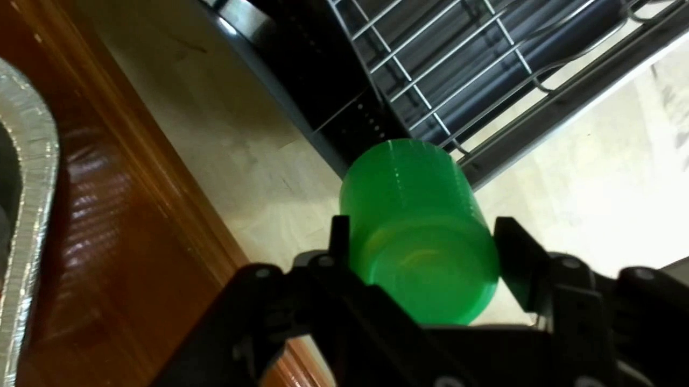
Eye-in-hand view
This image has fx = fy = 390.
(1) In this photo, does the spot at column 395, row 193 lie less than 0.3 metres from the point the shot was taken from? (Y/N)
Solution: Y.
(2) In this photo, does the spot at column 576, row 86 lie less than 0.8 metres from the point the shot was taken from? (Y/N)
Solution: Y.
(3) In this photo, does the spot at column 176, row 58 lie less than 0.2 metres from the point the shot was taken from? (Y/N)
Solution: N.
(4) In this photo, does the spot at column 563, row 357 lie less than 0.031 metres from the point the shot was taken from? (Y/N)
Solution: N.
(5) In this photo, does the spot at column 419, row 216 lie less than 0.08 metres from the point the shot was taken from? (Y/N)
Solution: N.
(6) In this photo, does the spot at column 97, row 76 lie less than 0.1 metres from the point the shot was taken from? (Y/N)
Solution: N.
